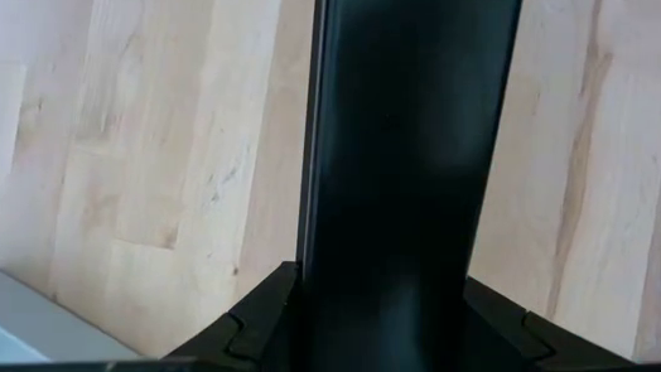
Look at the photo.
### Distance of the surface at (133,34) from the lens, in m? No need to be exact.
I'd say 0.29 meters.

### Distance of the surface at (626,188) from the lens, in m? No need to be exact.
I'd say 0.23 meters.

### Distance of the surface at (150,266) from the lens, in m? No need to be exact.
I'd say 0.27 meters.

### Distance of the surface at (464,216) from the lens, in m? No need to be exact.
I'd say 0.08 meters.

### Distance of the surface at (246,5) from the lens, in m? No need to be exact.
I'd say 0.27 meters.

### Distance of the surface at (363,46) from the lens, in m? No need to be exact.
I'd say 0.07 meters.

